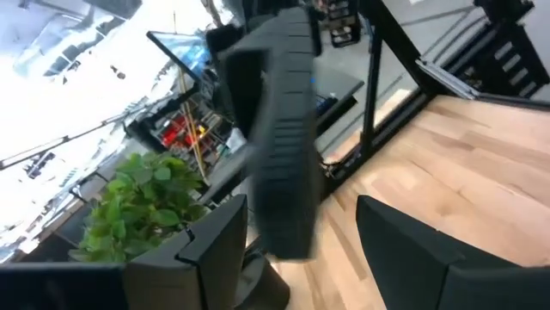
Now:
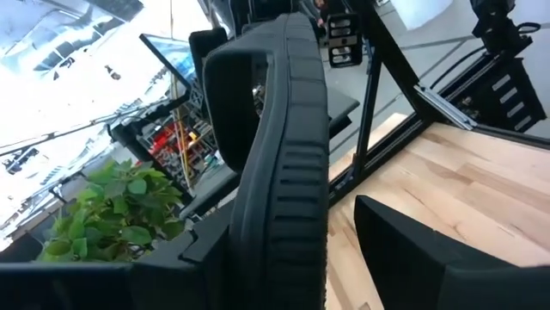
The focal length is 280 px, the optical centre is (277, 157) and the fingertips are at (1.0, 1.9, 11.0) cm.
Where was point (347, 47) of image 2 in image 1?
[347, 28]
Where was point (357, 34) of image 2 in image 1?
[355, 14]
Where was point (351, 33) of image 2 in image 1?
[349, 13]
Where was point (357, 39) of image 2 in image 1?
[355, 18]
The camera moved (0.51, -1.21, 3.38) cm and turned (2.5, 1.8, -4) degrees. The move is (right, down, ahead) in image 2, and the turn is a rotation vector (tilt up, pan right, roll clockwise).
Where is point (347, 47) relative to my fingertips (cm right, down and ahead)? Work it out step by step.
Same point in image 1: (347, 28)
Lens distortion: small
With the camera's turn undone = (347, 28) rotated by (-2.5, -1.8, 4) degrees = (345, 48)
Disparity in x = 345 - 347 = -2 px, too small to triangulate
Depth by eye ≈ 31.1 cm
Right of the camera = (x - centre x) * depth / focal length = (347 - 277) * 31.1 / 280 = 7.8 cm
Down from the camera = (y - centre y) * depth / focal length = (47 - 157) * 31.1 / 280 = -12.2 cm
Offset = (right, down, depth) - fingertips = (7.8, -12.2, 31.1) - (1.0, 1.9, 11.0) = (6.8, -14.1, 20.1) cm
Between the fingers? no
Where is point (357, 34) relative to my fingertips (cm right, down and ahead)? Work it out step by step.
Same point in image 1: (355, 14)
Lens distortion: small
With the camera's turn undone = (355, 14) rotated by (-2.5, -1.8, 4) degrees = (353, 35)
Disparity in x = 353 - 357 = -4 px, too small to triangulate
Depth by eye ≈ 30.6 cm
Right of the camera ≈ 8.9 cm
Down from the camera ≈ -13.6 cm
Offset = (right, down, depth) - fingertips = (8.9, -13.6, 30.6) - (1.0, 1.9, 11.0) = (7.9, -15.5, 19.6) cm
Between the fingers? no
